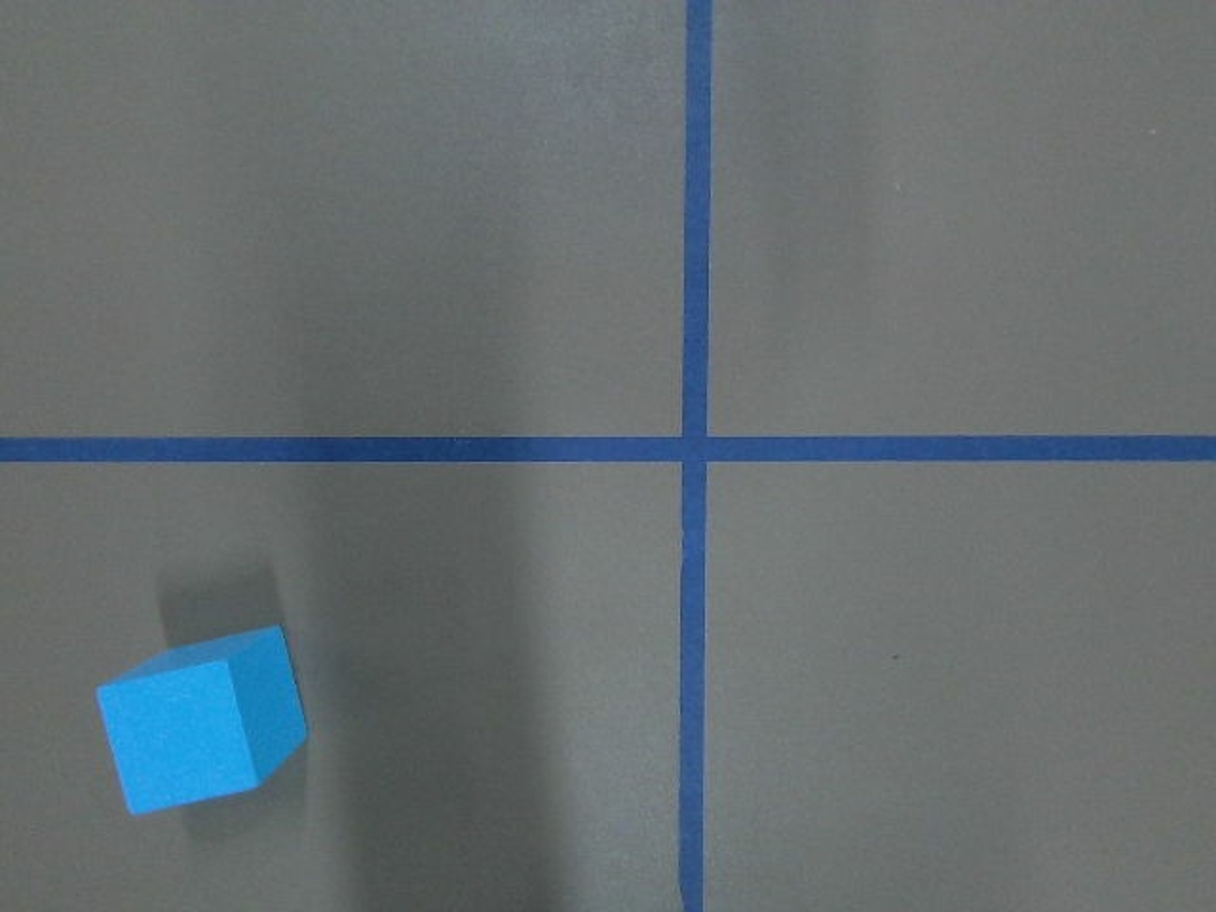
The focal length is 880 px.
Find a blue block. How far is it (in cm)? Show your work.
Position in the image: (204, 721)
Opposite edges: (186, 647), (222, 795)
Apparent size = √((222 - 186)² + (795 - 647)²) = 152 px
Physical size ≈ 5.8 cm
Distance from the camera = focal length · physical size / apparent size = 880 · 5.8 / 152 = 33.6 cm
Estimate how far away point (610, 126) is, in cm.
34.6
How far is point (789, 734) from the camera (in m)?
0.36
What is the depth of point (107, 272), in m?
0.35
